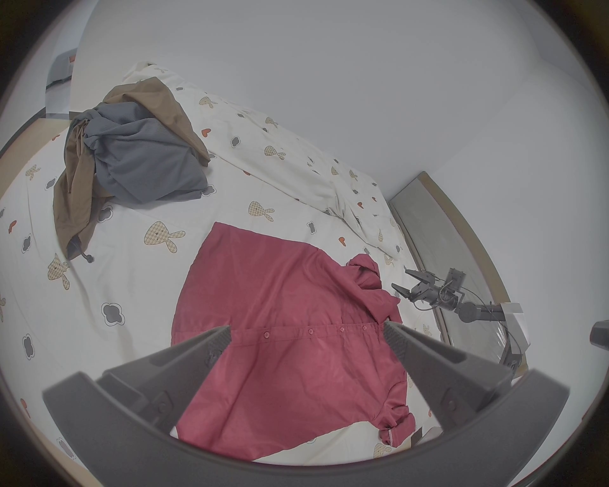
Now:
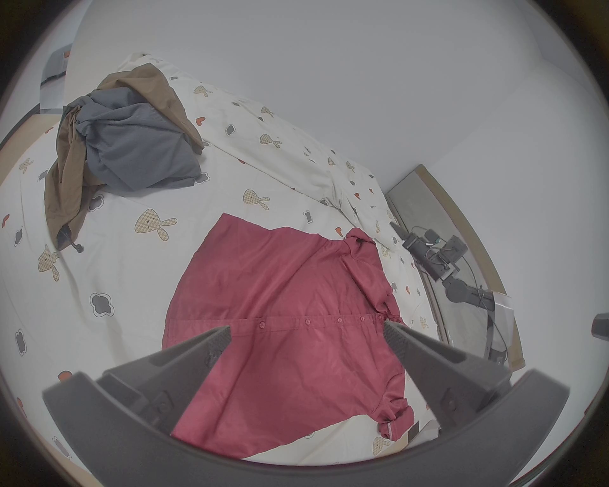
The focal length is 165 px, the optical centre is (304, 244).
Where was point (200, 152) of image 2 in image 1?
[206, 165]
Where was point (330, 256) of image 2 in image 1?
[331, 267]
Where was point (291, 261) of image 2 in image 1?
[295, 272]
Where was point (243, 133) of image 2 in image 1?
[248, 144]
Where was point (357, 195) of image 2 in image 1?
[360, 204]
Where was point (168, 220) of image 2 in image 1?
[177, 232]
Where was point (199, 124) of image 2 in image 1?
[205, 135]
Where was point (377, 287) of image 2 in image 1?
[379, 297]
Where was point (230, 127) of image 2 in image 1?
[235, 139]
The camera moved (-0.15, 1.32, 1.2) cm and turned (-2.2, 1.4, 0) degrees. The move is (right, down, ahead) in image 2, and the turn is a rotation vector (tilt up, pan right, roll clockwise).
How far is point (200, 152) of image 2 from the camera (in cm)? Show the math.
In image 1: (206, 165)
Lens distortion: too large to triangulate
Depth by eye ≈ 40.8 cm
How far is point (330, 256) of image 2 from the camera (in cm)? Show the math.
In image 1: (331, 267)
Lens distortion: small
Corrected for the turn = (331, 267) rotated by (2.2, -1.4, 0) degrees = (327, 260)
Shift in y = 260 − 256 = 4 px, too small to triangulate
Depth by eye ≈ 47.0 cm
